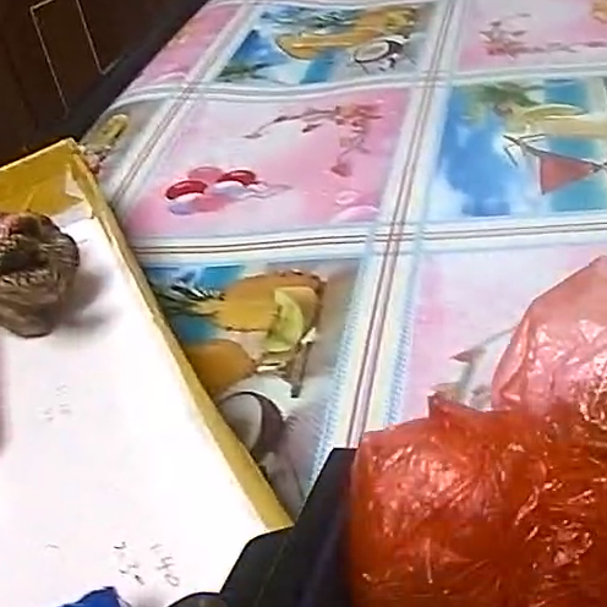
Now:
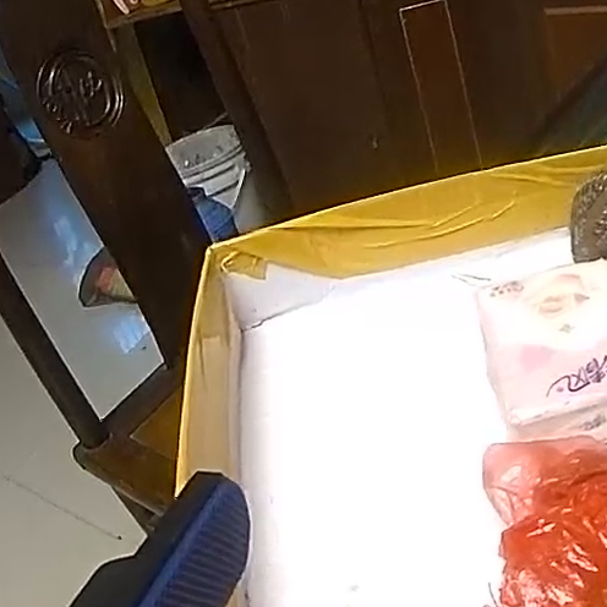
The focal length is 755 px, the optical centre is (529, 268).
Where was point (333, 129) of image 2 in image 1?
out of view
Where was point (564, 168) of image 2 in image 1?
out of view
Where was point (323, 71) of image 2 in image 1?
out of view
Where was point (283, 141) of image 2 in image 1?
out of view
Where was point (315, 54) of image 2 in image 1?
out of view
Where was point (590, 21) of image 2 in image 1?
out of view
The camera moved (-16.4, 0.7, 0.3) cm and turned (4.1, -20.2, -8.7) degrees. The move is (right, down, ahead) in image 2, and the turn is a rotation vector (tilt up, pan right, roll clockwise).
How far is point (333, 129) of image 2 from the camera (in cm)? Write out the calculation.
In image 1: out of view, so can't triangulate
Estimated depth ≈ 162.9 cm
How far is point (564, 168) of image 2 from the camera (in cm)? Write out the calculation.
In image 1: out of view, so can't triangulate
Estimated depth ≈ 34.5 cm
